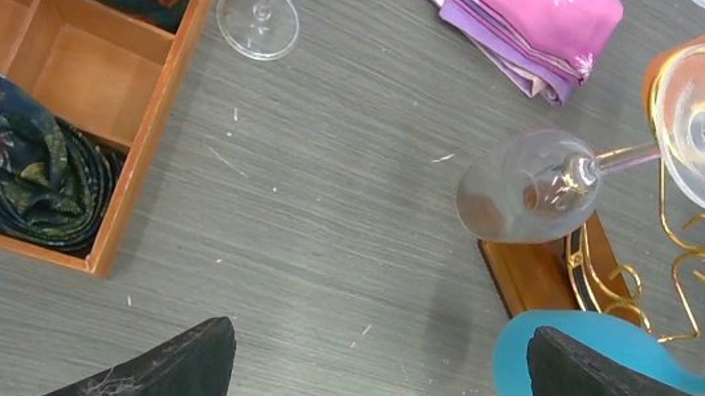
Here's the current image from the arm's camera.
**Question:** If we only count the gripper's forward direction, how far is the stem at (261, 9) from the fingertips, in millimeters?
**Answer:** 352

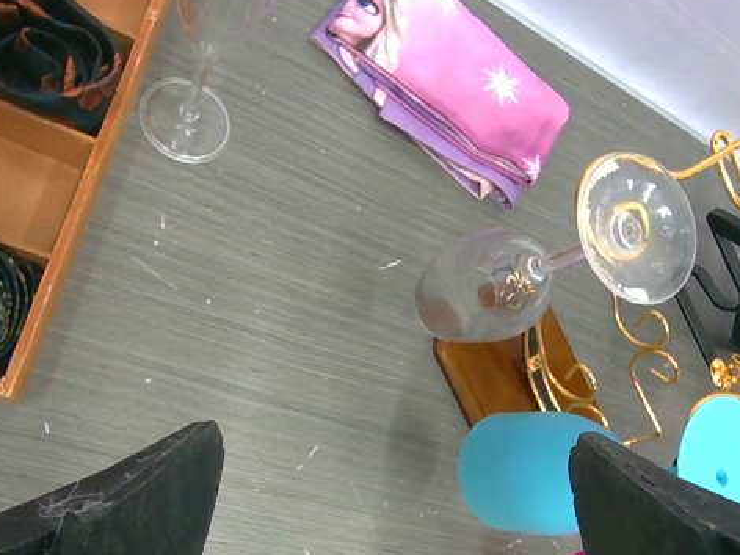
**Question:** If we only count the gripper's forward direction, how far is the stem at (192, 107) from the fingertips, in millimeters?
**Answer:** 369

